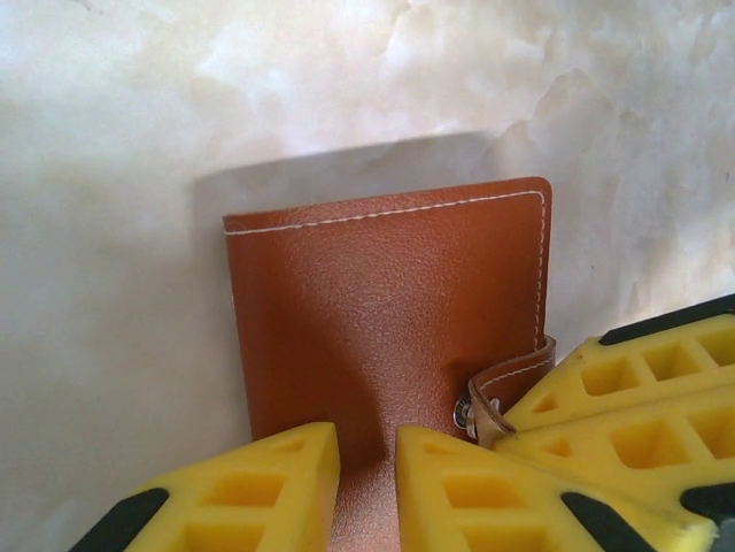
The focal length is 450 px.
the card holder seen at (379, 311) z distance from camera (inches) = 3.6
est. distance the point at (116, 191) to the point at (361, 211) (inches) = 1.7
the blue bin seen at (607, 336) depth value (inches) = No blue bin in view
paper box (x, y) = Paper box not found
